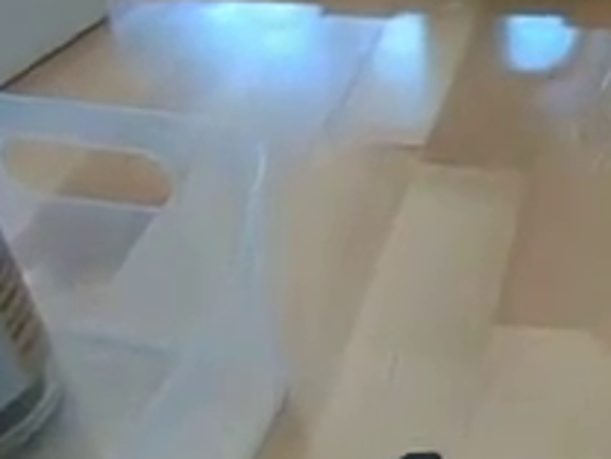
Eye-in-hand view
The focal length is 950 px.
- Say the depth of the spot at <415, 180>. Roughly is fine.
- It's about 40 cm away.
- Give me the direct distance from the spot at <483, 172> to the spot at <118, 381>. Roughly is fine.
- roughly 17 cm
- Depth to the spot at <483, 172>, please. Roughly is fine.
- Around 40 cm.
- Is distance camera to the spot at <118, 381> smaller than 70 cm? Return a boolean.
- true
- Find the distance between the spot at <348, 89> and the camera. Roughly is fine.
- I'd estimate 48 cm.
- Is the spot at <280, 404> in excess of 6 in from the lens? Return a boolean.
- true
